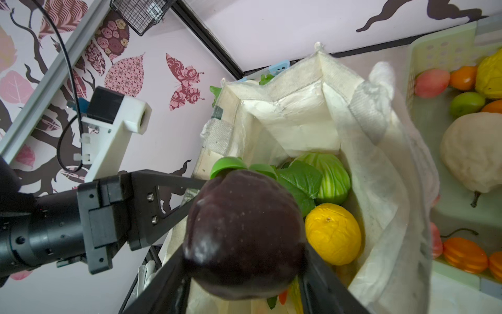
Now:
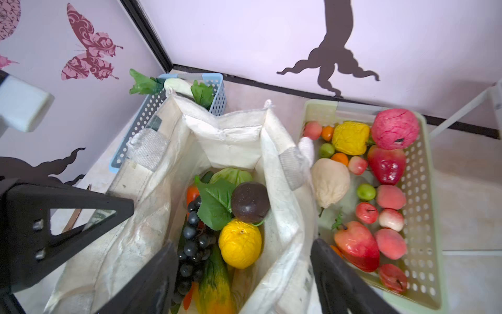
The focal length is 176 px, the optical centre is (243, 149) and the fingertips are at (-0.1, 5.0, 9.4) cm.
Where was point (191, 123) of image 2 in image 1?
[249, 107]
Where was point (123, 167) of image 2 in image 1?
[201, 155]
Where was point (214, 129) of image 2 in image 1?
[270, 104]
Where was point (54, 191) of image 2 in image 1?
[159, 173]
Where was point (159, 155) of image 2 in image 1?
[227, 140]
